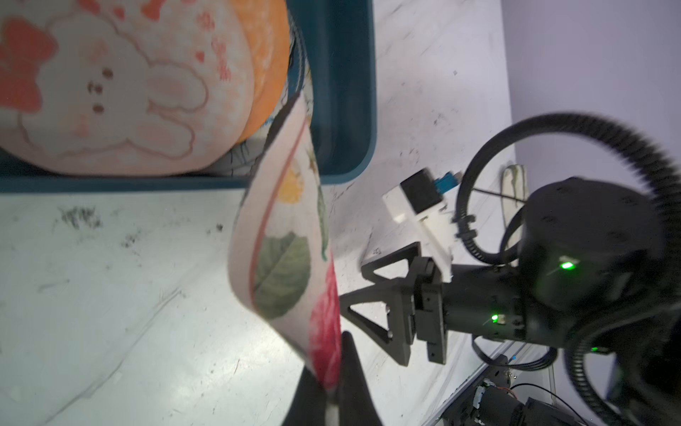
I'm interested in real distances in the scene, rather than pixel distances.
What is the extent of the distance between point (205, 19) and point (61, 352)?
0.265 m

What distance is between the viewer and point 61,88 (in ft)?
0.511

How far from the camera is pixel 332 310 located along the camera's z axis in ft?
0.274

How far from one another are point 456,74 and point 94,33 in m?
0.462

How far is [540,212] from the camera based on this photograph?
15.6 centimetres

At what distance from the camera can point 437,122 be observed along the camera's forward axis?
0.389 meters

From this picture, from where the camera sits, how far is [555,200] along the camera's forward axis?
15.9 cm

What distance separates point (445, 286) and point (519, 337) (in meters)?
0.060

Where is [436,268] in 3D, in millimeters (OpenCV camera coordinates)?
(90, 50, 217)

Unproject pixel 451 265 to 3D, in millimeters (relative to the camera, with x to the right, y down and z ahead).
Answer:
(110, 49, 228)

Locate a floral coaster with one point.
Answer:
[287, 258]

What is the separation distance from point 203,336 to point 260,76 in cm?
23.3

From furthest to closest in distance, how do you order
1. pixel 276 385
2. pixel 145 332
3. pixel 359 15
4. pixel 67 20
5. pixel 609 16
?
pixel 609 16
pixel 276 385
pixel 359 15
pixel 145 332
pixel 67 20

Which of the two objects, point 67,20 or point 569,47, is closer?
point 67,20

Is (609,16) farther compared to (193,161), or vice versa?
(609,16)

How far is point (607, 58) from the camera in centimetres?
42.3

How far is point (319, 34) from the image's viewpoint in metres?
0.274

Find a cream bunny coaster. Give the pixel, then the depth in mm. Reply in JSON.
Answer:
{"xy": [110, 92], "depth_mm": 168}

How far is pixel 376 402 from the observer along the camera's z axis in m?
0.329
